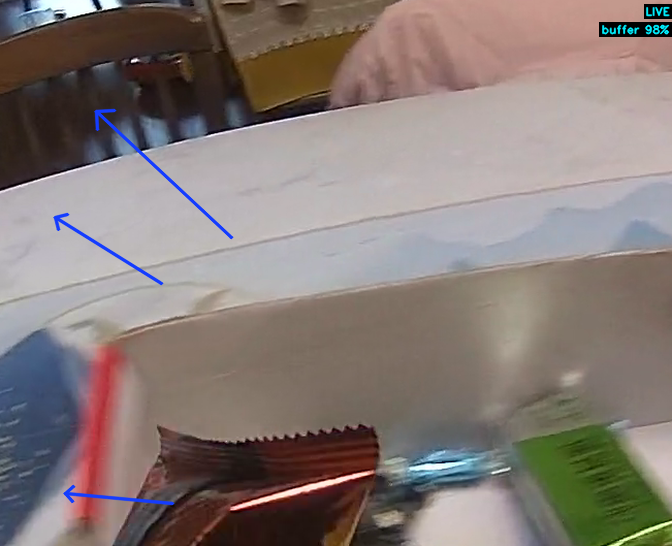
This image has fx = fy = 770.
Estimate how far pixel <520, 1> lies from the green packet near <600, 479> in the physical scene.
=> 65.9 cm.
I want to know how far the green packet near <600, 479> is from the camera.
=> 29.0 cm.
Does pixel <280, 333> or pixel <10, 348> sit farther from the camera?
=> Pixel <10, 348>.
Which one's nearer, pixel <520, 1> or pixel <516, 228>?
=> Pixel <516, 228>.
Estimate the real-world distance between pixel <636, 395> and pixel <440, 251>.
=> 18.6 cm.
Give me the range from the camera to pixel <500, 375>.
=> 34.5 cm.
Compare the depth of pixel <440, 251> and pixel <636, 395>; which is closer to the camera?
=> Pixel <636, 395>.
